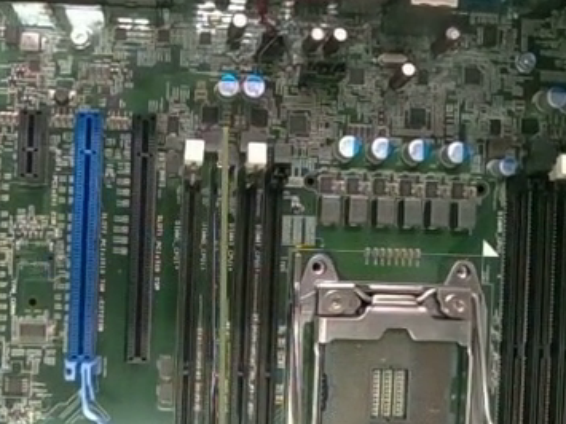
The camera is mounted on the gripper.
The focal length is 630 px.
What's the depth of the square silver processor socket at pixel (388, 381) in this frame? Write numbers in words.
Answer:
twenty-four centimetres
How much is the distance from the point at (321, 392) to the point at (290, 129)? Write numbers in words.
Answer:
ten centimetres
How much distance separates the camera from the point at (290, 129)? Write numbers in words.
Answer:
twenty-four centimetres
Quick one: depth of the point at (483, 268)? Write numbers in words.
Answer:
twenty-five centimetres
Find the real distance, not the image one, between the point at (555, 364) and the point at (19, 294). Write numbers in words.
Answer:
twenty-one centimetres
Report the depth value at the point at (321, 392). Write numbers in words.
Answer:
twenty-four centimetres
